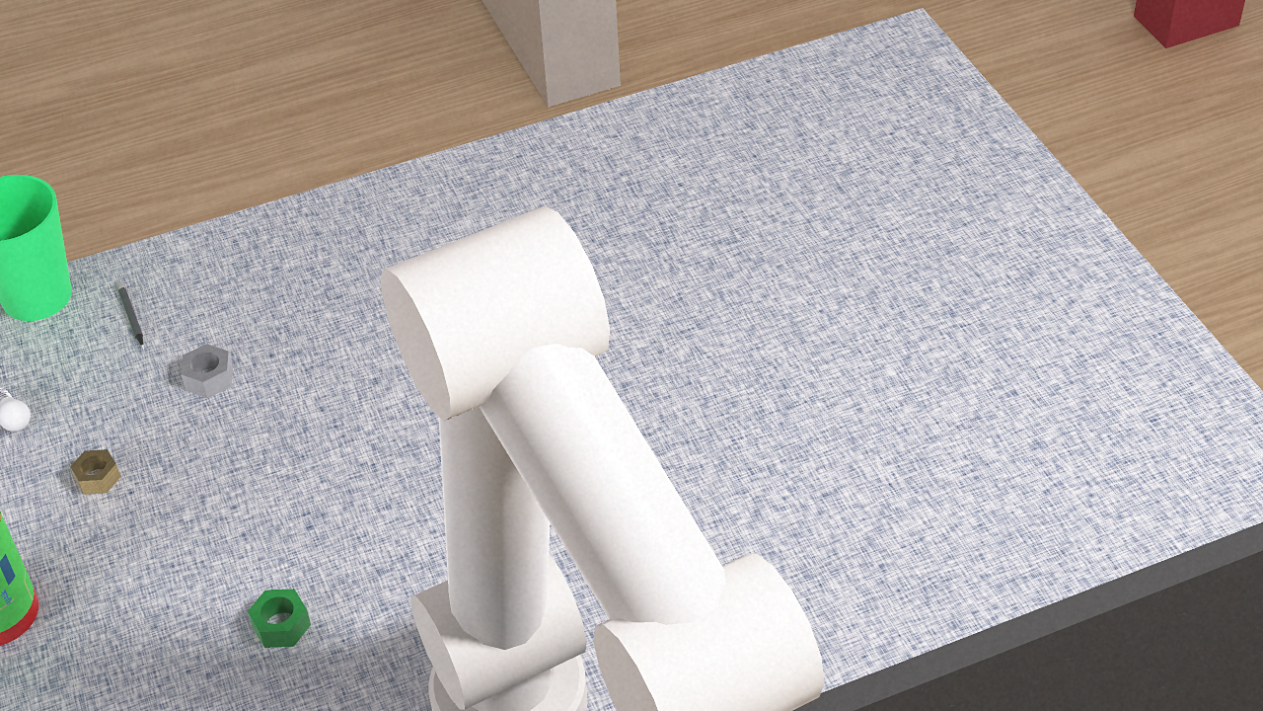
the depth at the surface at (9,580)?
The depth is 1.43 m.

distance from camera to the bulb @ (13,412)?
Around 1.59 m.

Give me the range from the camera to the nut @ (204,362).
1.64 m, roughly.

